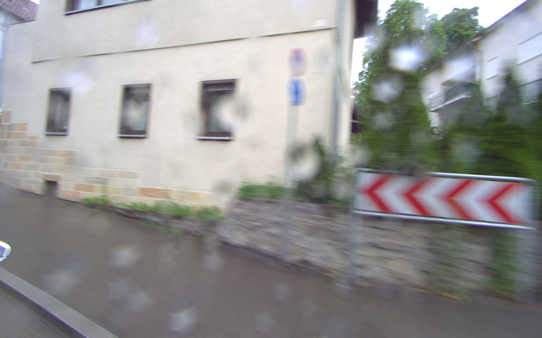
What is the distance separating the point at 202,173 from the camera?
19.5 ft

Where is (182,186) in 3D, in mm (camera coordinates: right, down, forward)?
(-1968, 205, 6091)

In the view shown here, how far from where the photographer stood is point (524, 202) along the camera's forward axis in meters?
3.47

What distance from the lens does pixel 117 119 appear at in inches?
269

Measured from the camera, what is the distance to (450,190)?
3620 mm

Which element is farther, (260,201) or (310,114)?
(310,114)

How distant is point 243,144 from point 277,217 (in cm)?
189

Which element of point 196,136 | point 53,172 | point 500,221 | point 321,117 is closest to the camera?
point 500,221

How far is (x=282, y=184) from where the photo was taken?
5.23m

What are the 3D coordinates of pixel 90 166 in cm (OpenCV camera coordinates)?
(-455, -24, 698)

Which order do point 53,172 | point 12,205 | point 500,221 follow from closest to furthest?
1. point 500,221
2. point 12,205
3. point 53,172

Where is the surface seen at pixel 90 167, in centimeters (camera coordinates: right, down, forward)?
(-459, -21, 703)

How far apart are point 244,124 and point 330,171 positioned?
2.22 m

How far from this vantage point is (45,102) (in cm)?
768

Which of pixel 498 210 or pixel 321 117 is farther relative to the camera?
pixel 321 117

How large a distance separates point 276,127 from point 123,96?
4.07 metres

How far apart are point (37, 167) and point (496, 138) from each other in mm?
10311

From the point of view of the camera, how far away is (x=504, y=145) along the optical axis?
3.77 m

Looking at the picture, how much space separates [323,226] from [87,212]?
5716 mm

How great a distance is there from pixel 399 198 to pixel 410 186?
201 millimetres

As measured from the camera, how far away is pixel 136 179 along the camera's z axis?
21.4 feet

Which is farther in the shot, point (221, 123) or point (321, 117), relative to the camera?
point (221, 123)

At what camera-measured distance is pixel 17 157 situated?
792cm
